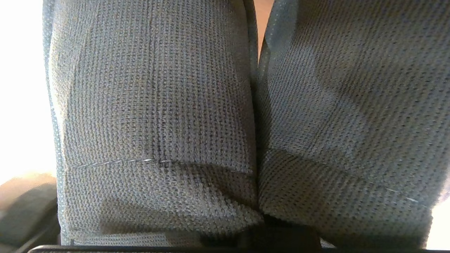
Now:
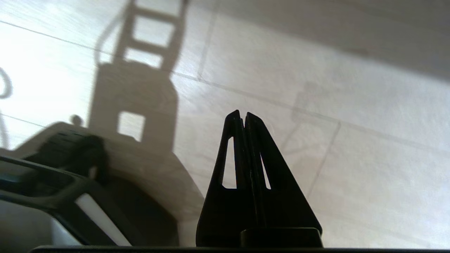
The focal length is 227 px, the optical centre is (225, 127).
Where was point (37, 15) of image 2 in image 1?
out of view
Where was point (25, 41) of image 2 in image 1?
out of view
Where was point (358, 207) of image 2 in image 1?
out of view
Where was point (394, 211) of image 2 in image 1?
out of view
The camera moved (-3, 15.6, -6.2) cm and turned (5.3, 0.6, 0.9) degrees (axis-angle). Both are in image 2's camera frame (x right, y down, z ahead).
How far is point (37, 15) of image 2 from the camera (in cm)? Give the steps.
Same point in image 1: out of view, so can't triangulate
Estimated depth ≈ 44.5 cm
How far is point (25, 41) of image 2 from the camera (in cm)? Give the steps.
Same point in image 1: out of view, so can't triangulate
Estimated depth ≈ 46.0 cm
